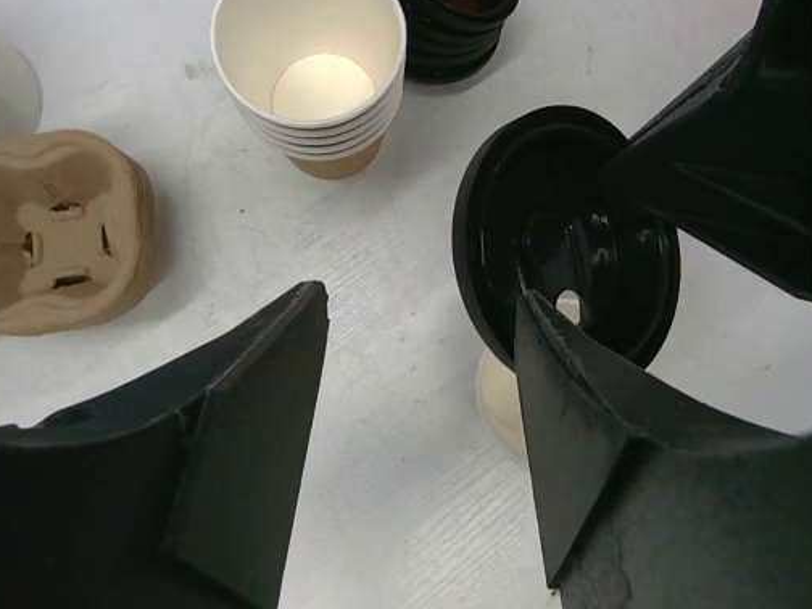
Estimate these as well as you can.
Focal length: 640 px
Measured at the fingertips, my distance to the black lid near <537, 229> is 7.6 cm.
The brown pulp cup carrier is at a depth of 37.1 cm.
